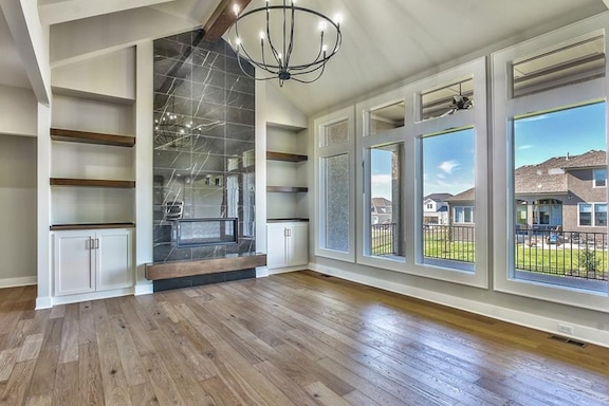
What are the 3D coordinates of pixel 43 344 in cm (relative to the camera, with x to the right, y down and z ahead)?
(-233, 126, 280)

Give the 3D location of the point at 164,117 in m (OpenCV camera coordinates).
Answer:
(-2.09, -1.27, 4.72)

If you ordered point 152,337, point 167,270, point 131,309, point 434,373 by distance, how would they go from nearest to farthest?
1. point 434,373
2. point 152,337
3. point 131,309
4. point 167,270

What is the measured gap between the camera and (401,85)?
4577 mm

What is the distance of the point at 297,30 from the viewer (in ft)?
15.2

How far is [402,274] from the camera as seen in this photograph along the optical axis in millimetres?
4546

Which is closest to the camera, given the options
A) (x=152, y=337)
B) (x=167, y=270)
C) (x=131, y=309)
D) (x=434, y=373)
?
(x=434, y=373)

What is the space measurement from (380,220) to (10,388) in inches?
178

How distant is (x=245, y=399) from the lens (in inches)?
79.8

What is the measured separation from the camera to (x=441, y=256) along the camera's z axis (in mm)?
4258

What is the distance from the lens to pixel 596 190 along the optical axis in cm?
301

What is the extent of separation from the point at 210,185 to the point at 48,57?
8.27ft

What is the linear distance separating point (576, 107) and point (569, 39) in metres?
0.63

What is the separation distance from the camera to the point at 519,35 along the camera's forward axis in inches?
133

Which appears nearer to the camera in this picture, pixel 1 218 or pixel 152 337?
pixel 152 337

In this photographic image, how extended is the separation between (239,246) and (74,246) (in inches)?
90.2

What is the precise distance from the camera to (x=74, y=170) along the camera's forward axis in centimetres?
454

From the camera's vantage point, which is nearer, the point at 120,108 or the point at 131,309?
the point at 131,309

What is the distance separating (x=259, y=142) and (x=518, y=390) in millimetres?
4704

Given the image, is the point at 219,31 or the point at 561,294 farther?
the point at 219,31

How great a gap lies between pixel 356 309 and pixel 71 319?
3191mm

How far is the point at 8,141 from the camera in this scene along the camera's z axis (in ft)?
15.3

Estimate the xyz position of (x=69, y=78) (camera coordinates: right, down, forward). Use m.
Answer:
(-3.10, -1.64, 4.13)
